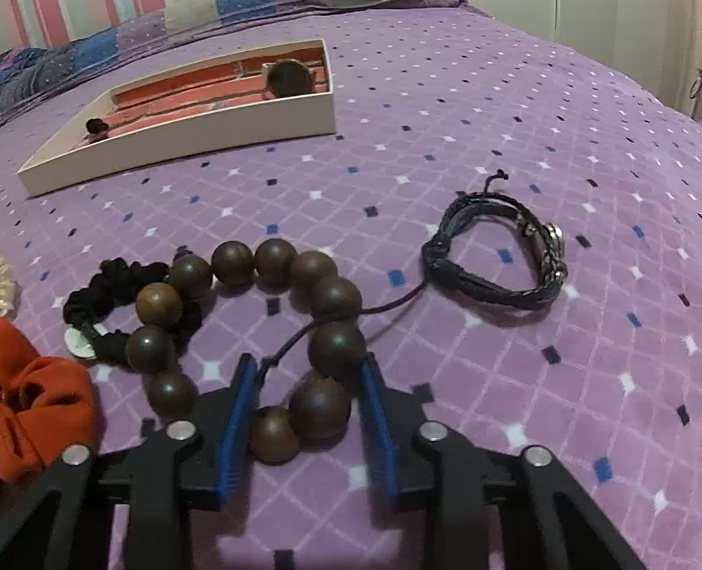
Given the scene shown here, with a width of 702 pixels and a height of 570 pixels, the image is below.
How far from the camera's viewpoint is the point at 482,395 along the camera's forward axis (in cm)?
11.4

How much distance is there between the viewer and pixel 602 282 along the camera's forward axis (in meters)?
0.143

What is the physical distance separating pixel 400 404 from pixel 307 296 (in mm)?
64

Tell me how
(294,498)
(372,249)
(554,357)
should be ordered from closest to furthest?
(294,498) < (554,357) < (372,249)

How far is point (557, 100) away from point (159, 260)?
395 millimetres

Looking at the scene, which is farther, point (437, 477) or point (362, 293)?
point (362, 293)

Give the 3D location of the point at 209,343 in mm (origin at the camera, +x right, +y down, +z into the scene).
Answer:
(-57, 24, 137)

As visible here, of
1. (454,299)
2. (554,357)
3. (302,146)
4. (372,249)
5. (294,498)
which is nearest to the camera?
(294,498)

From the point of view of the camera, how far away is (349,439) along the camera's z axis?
0.352 ft

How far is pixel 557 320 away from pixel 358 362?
0.087m

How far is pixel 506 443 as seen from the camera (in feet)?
0.333

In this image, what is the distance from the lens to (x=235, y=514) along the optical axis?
9.1 cm

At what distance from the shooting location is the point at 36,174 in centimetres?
24.5

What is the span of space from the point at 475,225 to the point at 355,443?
0.387 feet

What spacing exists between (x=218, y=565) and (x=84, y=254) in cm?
20.5

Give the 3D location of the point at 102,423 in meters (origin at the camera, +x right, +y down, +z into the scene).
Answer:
(-0.096, 0.057, 0.111)

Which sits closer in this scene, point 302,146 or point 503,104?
point 302,146

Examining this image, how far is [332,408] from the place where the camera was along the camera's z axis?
0.325 feet

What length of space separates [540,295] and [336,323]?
0.260 feet

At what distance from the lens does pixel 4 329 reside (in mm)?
94

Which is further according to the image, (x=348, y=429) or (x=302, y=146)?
(x=302, y=146)

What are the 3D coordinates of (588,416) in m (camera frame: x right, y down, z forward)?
(0.086, 0.047, 0.102)

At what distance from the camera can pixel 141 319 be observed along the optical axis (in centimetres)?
12.2
